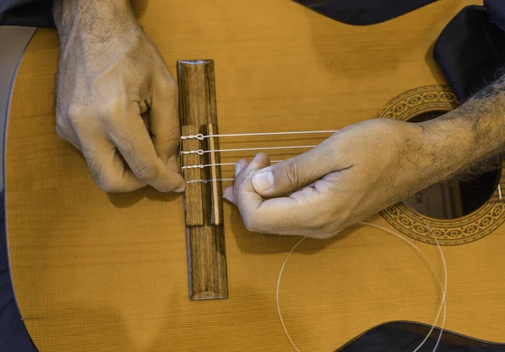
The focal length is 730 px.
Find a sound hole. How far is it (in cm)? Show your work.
Position in the image: (454, 189)
Endpoints: (409, 120), (476, 209)
Span in the image = √((476 − 409)² + (209 − 120)²) = 111 px
True span ≈ 8.6 cm
Depth = focal length × true span / span in the image = 730 × 8.6 / 111 = 56.6 cm
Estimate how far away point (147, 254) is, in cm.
46.2
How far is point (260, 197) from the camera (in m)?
0.45
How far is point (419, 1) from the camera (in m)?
0.52
